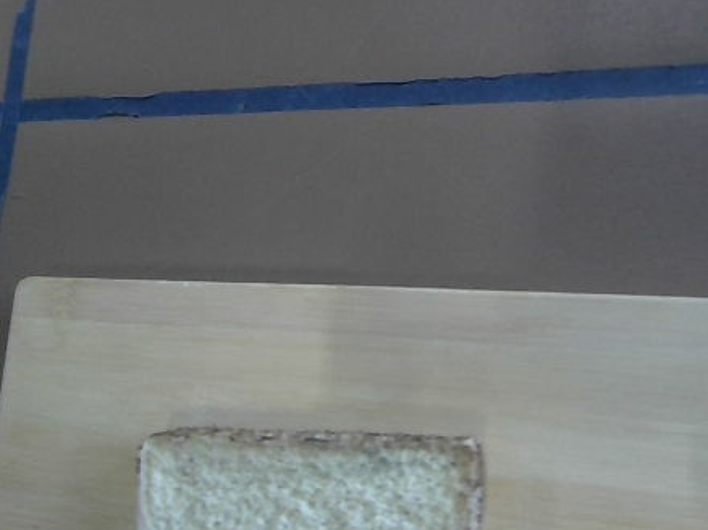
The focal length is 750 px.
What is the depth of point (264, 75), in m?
0.289
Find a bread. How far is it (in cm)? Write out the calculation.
Position in the image: (280, 524)
Endpoints: (139, 522), (479, 522)
Span in pixels = 479 - 139 = 340 px
Actual span: about 11.0 cm
Distance from the camera = focal length * actual span / span in pixels = 750 * 11.0 / 340 = 24.3 cm
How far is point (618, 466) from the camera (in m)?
0.214
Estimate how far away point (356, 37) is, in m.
0.280
